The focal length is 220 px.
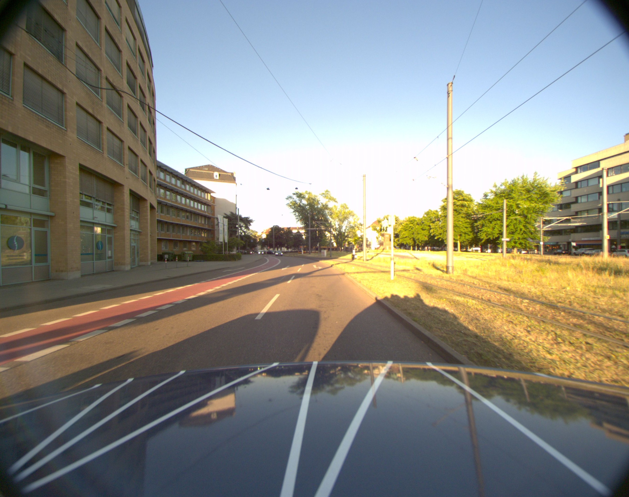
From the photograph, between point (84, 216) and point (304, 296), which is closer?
point (304, 296)

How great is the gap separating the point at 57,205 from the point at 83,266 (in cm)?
417

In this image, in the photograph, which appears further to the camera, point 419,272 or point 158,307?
point 419,272

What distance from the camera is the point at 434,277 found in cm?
1289

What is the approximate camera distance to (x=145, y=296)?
9256 mm

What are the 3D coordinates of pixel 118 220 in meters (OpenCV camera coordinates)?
(-15.48, -2.38, 17.35)

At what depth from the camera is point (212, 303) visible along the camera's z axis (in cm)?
749

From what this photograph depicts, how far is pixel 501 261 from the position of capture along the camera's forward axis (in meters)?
20.2

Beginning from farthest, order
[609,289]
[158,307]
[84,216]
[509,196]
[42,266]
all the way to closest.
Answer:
[509,196] > [84,216] > [42,266] > [609,289] > [158,307]

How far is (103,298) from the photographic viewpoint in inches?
360

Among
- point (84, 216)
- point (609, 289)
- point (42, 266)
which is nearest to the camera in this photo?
point (609, 289)

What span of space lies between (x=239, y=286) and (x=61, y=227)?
34.9ft

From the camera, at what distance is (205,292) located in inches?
382

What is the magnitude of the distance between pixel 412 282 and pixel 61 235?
19.0 meters

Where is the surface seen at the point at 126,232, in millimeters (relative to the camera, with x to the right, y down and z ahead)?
(-15225, -1464, 17772)

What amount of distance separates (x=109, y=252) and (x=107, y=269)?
1316 millimetres

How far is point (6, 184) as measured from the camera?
10.9 metres

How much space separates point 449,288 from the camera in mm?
9334

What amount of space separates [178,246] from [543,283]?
1958 inches

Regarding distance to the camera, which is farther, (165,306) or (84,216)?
(84,216)

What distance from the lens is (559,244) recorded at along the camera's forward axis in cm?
7270

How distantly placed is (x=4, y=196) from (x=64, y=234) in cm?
266

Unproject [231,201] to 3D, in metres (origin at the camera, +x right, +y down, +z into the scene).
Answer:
(-23.23, -13.63, 60.82)
